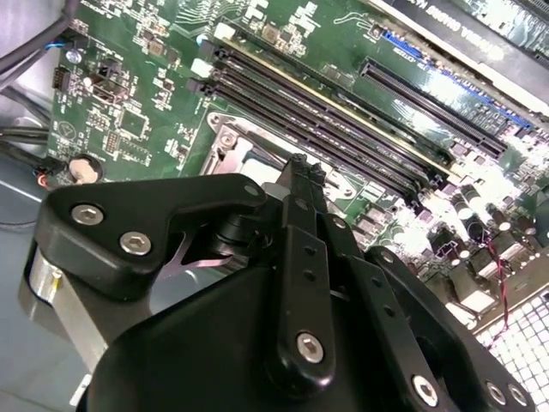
Q1. What depth does the camera see the socket at pixel (244, 154) at? Reply in plain English.
A1. It's roughly 21 cm from the lens.

Q2. Depth to point (47, 233), please. Reply in plain English.
A2. Its depth is about 7 cm.

Q3. Is point (342, 45) nearer to the point the photo was taken from than point (378, 226)?
A3. yes

